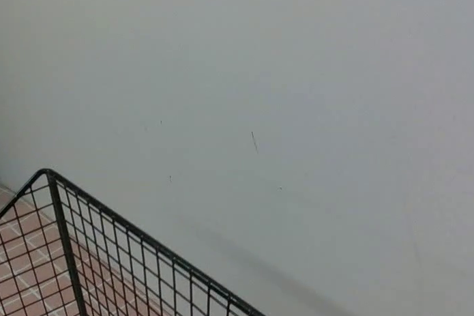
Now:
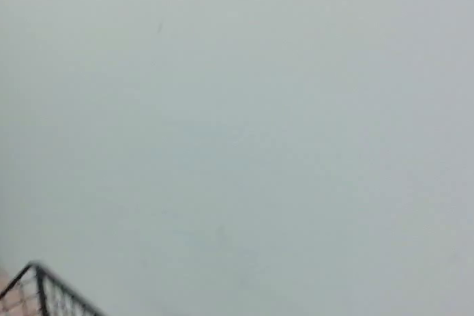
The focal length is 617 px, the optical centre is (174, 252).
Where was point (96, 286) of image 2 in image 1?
[117, 200]
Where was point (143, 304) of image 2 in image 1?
[167, 213]
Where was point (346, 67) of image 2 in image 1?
out of view
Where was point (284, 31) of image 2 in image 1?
out of view
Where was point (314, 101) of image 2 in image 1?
out of view
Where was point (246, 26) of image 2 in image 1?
out of view
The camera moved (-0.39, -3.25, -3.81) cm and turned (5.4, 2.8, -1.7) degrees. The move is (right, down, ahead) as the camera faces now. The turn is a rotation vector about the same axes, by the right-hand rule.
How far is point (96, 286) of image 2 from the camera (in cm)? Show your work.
In image 1: (117, 200)
Lens distortion: small
Corrected for the turn = (117, 200) rotated by (-5.4, -2.8, 1.7) degrees = (87, 256)
Disparity in y = 256 - 286 = -30 px
Pixels from centre = 256 - 252 = 4 px
Depth = (focal length * move down - pixels from centre * move ahead) / disparity = (617 * (-3.25) - 4 * (-3.81)) / (-30) = (-2005.25 - (-15.24)) / (-30) = -1990.01 / (-30) = 66.3 cm
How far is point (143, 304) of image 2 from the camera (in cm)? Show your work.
In image 1: (167, 213)
Lens distortion: small
Corrected for the turn = (167, 213) rotated by (-5.4, -2.8, 1.7) degrees = (137, 271)
Disparity in y = 271 - 304 = -33 px
Pixels from centre = 271 - 252 = 19 px
Depth = (focal length * move down - pixels from centre * move ahead) / disparity = (617 * (-3.25) - 19 * (-3.81)) / (-33) = (-2005.25 - (-72.39)) / (-33) = -1932.86 / (-33) = 58.6 cm
